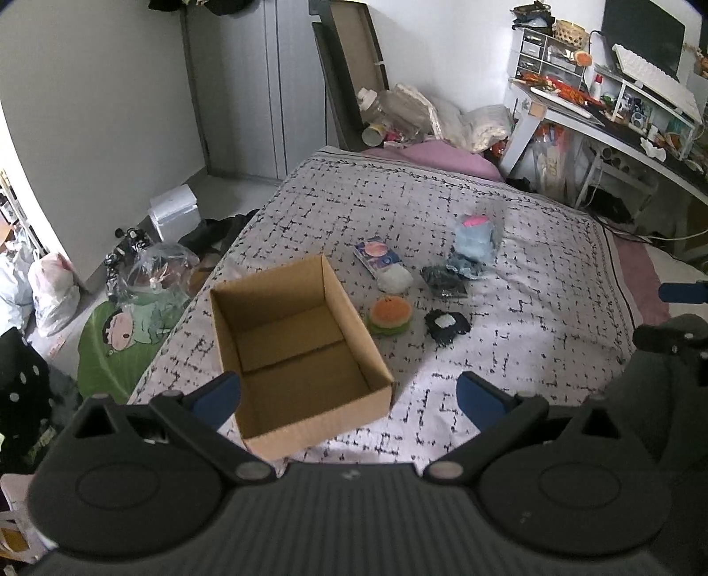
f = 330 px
The range from the camera to the fluffy blue plush at <476, 239> is five hundred millimetres.
Relative to the camera, the small black pouch at <447, 326> sits at a depth of four hundred twenty-six millimetres.
Between the white roll at <395, 280> and the white appliance at <173, 213>, the distance is one thousand ninety-eight millimetres.
Measured from the camera, the orange-and-green burger plush at <390, 316> is four hundred thirty-eight millimetres away.
Of the green cartoon cushion at <120, 337> and the dark crinkled packet at <444, 280>, the one nearer the lens is the dark crinkled packet.
Measured from the camera, the closer of the white appliance at <173, 213> and the white roll at <395, 280> is the white roll.
The distance between the camera and the blue tissue pack at <375, 257> comes out to five hundred twenty-three millimetres.
Point <467, 238> lies at roughly five hundred six millimetres from the camera.
